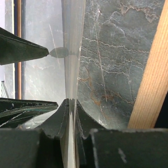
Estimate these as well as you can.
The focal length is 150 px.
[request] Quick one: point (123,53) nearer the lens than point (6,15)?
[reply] Yes.
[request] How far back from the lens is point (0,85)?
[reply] 66.8 cm.
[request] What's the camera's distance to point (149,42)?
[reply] 10.2 cm.
